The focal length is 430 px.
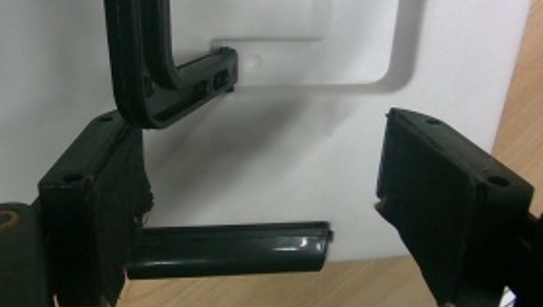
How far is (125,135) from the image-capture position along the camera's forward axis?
85 mm

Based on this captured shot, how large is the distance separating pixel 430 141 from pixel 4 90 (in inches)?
4.30

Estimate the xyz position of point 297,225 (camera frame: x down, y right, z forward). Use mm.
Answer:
(24, 8, 144)

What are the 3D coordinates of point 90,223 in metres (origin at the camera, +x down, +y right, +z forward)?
(0.012, -0.030, 0.068)

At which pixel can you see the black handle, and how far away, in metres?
(147,49), 0.070 metres

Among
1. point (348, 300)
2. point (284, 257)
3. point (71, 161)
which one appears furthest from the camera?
point (348, 300)

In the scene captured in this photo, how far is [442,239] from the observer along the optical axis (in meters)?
0.083

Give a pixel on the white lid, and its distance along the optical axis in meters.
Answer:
[8, 18], 0.103 meters

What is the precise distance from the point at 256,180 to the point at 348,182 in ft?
0.098

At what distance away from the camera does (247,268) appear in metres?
0.144

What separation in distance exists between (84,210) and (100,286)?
0.015 metres

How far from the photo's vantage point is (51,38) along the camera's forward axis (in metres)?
0.107

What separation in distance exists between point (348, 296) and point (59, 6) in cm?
16.2

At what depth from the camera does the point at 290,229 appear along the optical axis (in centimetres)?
14.3

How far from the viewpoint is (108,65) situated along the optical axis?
114mm

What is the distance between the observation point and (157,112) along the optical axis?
0.083 metres

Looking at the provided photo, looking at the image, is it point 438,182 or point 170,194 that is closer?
point 438,182

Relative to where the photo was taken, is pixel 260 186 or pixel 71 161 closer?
pixel 71 161

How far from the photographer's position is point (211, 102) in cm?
12.4
